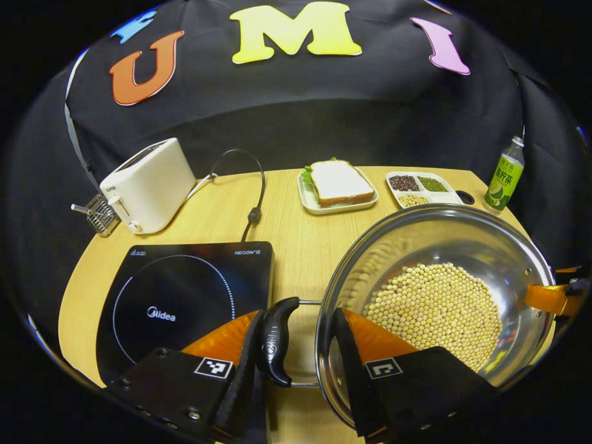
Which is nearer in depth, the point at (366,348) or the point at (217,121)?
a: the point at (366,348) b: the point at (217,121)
a
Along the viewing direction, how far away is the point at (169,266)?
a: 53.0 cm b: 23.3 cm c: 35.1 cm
b
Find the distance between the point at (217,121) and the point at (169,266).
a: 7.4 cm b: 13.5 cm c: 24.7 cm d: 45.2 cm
d
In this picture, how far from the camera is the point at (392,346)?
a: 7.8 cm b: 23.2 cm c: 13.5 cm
a
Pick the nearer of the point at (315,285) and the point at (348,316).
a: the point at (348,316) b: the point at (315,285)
a
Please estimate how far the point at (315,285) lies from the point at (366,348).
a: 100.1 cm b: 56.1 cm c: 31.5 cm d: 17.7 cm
d
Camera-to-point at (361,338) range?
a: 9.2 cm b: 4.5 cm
a
